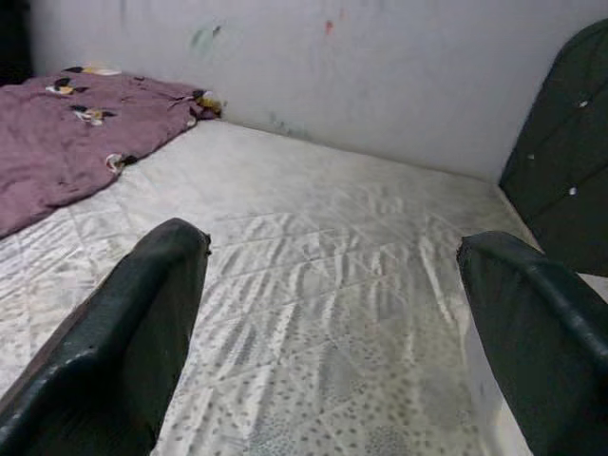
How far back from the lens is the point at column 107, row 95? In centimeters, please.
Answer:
130.4
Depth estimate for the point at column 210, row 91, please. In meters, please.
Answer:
1.410
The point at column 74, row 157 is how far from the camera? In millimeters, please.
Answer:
947
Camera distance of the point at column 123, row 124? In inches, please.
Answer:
46.1
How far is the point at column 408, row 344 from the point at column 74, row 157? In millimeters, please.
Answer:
882
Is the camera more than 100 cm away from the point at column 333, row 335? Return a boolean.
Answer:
False
